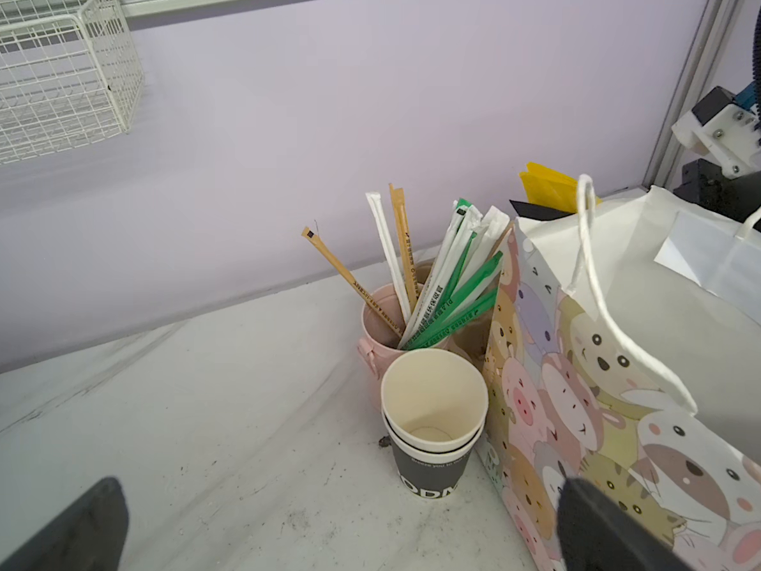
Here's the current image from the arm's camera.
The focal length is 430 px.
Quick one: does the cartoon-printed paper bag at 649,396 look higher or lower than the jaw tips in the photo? higher
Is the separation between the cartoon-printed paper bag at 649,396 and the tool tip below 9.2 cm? nope
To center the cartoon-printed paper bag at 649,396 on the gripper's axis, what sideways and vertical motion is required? 14.5 cm to the right, 5.7 cm down
